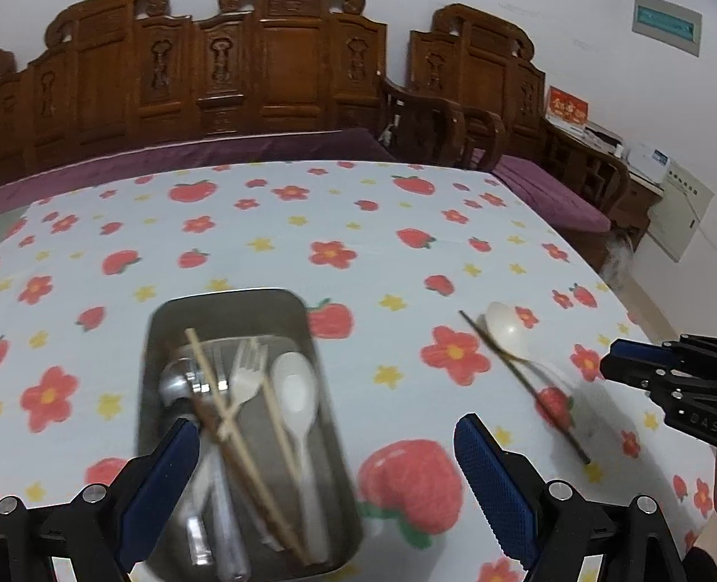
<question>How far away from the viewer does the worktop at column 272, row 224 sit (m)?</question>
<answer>0.443m from the camera.</answer>
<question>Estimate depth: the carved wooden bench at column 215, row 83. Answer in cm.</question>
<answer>About 99.0cm from the camera.</answer>
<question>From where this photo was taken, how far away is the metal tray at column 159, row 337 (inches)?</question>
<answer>About 9.2in.</answer>
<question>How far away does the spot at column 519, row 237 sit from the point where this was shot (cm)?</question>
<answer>Maybe 53.2cm.</answer>
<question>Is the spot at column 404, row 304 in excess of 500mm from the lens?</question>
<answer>No.</answer>
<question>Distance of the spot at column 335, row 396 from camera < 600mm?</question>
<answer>Yes.</answer>
